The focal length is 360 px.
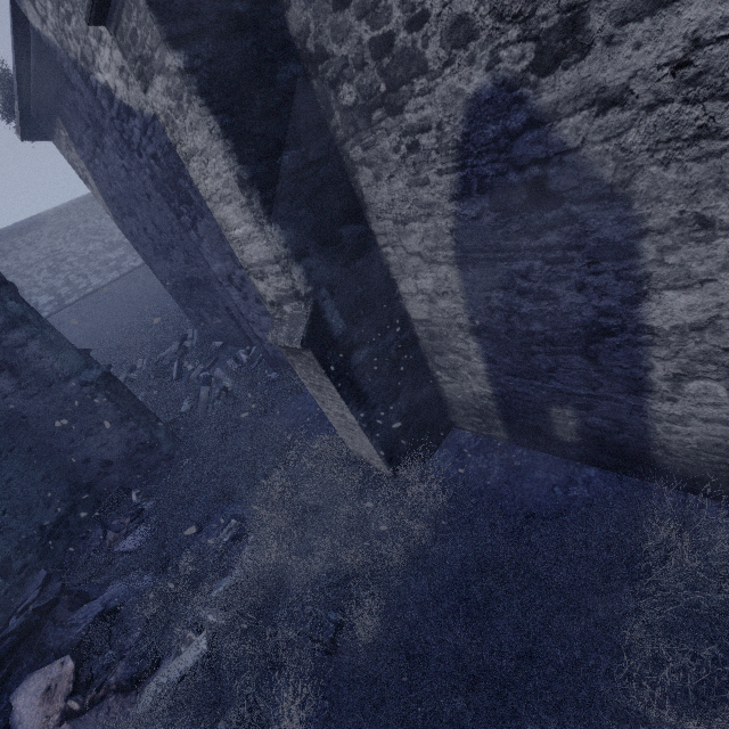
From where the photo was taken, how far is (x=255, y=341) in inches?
299

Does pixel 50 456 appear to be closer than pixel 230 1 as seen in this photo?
No

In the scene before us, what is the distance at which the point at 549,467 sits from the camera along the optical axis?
3754mm

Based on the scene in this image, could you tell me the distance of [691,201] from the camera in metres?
1.87

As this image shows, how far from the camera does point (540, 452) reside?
393 cm

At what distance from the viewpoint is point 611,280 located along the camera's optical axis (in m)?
2.37

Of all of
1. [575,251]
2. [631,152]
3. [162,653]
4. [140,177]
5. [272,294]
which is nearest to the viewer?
[631,152]

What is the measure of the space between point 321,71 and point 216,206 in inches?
50.6

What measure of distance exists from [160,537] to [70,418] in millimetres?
2454

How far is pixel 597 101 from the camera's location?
6.09 ft

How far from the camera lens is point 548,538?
9.60 ft

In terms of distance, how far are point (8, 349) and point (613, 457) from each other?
7.54m

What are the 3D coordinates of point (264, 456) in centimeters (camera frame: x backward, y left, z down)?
(-532, 146, 134)

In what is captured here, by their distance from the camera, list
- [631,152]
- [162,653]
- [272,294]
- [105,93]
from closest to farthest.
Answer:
[631,152] < [272,294] < [162,653] < [105,93]

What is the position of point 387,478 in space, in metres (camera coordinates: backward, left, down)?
(-4.16, -0.27, 1.31)

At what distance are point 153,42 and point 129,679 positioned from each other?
17.0 feet

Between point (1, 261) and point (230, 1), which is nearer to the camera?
point (230, 1)

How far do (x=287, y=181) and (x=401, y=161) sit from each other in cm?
89

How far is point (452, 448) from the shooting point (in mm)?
4492

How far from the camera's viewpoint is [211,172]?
2695 millimetres

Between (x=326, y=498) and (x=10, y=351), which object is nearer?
(x=326, y=498)

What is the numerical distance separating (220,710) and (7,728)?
2195 millimetres

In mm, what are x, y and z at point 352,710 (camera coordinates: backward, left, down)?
(-2521, 83, 2391)
